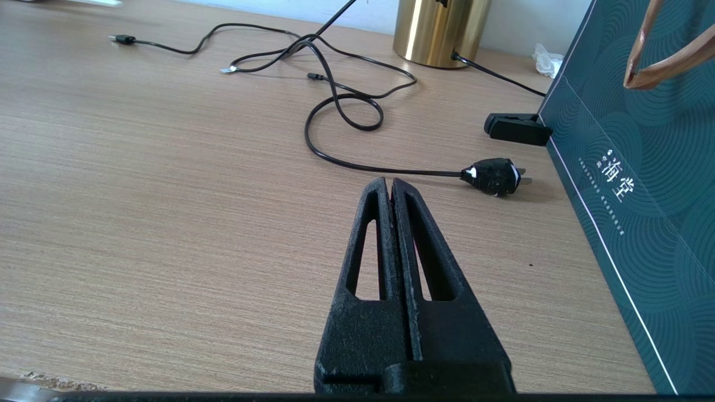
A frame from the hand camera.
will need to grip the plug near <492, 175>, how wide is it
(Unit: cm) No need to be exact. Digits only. 3
